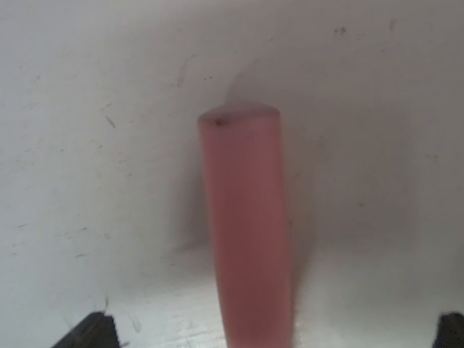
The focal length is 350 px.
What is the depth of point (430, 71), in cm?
11.4
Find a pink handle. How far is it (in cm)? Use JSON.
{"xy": [239, 128], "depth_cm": 9.7}
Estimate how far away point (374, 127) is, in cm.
11.6
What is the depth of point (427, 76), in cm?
11.4
